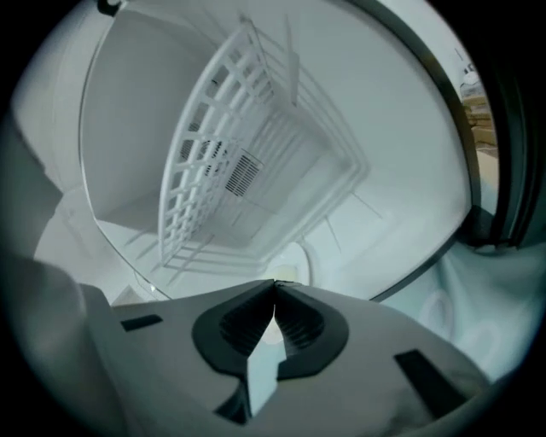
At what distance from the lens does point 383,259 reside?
0.097 meters

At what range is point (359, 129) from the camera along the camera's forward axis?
11.4cm

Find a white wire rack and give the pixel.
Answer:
[231, 171]

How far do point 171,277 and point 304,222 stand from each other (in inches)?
11.32

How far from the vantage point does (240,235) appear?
33.9cm

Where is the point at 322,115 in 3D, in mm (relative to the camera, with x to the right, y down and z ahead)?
(68, -142, 148)

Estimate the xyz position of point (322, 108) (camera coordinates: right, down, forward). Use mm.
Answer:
(62, -138, 131)

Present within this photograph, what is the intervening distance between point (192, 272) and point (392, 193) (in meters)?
0.349

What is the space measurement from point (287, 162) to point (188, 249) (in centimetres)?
27.9

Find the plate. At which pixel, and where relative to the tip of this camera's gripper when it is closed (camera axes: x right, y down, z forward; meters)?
(292, 259), offset (0.041, 0.029, 0.135)

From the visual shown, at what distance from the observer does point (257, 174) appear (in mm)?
259

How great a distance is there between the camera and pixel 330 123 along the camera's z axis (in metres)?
0.155

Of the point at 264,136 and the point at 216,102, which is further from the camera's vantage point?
the point at 264,136

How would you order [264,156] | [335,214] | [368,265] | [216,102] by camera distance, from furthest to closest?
[264,156]
[335,214]
[368,265]
[216,102]

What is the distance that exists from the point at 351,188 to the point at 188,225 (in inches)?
11.77

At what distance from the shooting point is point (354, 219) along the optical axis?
15.8cm

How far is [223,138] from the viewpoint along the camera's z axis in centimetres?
14.4

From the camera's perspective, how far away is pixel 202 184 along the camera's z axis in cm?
17.7
